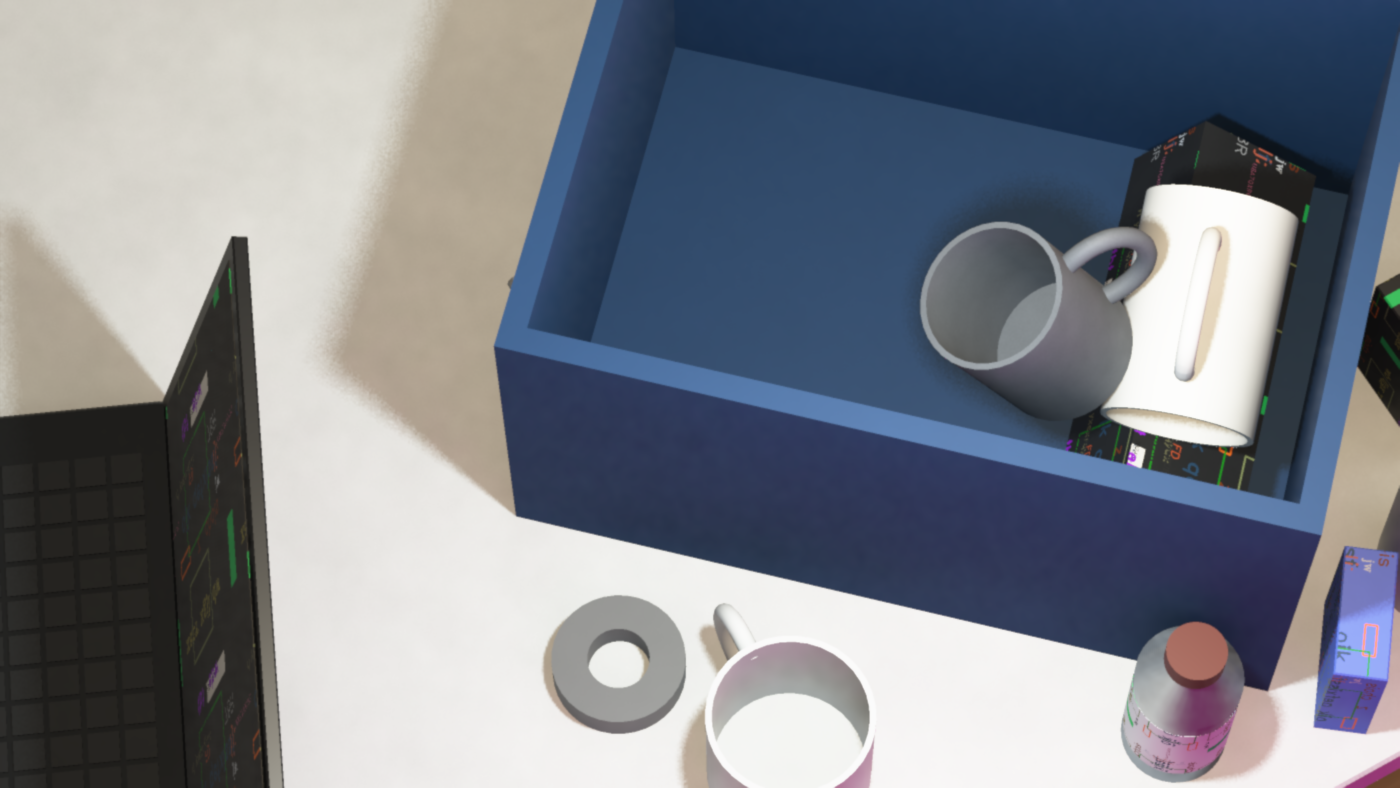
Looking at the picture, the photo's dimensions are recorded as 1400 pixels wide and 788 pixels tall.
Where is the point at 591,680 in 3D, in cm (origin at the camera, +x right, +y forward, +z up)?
(-5.5, 217.5, -14.6)

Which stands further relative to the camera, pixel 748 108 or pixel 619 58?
pixel 748 108

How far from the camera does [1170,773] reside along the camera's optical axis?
215.8 cm

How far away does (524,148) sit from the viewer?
7.599ft

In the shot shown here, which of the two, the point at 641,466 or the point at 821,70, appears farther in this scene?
the point at 821,70

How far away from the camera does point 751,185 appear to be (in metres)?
2.303

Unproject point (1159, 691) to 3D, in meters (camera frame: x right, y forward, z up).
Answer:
(0.225, 2.088, -0.146)

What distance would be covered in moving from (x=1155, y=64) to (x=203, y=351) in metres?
0.515

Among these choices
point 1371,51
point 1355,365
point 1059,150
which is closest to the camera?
point 1355,365

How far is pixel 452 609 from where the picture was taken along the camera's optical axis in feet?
7.254

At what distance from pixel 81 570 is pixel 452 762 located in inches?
8.60

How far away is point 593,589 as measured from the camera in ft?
7.266

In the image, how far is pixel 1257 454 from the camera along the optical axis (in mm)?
2238

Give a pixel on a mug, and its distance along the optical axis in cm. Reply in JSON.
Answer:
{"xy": [786, 713], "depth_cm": 218.3}

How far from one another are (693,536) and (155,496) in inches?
11.15

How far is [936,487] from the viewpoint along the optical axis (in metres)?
2.052

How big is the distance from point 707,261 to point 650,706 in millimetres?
259

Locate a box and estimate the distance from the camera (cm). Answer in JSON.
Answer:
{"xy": [1356, 640], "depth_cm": 211.2}

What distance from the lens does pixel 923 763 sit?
2.176 m
